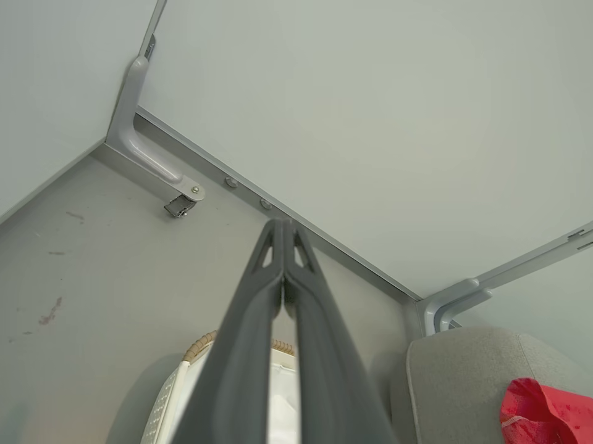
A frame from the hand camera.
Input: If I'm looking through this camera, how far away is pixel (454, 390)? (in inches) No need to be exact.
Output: Somewhere near 22 inches.
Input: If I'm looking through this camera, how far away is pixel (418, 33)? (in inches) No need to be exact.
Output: Somewhere near 19 inches.
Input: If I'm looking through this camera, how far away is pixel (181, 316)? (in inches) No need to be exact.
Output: Somewhere near 21 inches.
